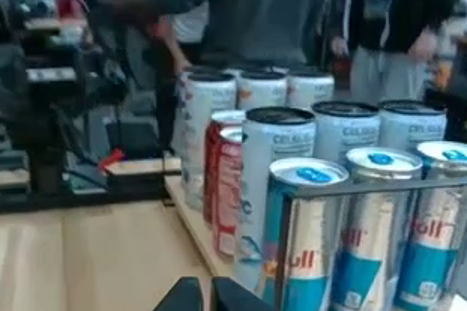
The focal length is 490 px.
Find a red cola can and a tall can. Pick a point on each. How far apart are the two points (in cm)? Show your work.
Red cola can: at (221, 197), depth ≈ 45.8 cm
Tall can: at (442, 229), depth ≈ 35.9 cm
Difference across the image ≈ 15.5 cm
Depth difference = 45.8 − 35.9 = 9.9 cm
Total distance = √(difference across the image² + depth difference²) = √(15.5² + 9.9²) = 18.4 cm
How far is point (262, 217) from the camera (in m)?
0.388
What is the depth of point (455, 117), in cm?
329.6
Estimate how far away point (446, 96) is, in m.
3.357
